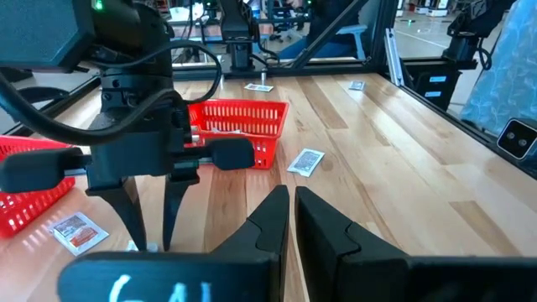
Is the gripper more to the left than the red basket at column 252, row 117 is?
No.
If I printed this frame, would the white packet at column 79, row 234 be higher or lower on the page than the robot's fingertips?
Lower.
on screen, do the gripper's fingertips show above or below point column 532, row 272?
Above.
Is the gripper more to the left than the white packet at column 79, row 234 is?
No.
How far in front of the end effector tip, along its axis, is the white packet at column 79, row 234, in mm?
Approx. 133 millimeters.
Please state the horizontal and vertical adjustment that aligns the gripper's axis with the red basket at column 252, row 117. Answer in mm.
39 millimeters left, 37 millimeters down.
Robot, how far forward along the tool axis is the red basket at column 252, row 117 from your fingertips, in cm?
Approx. 32.3 centimeters.
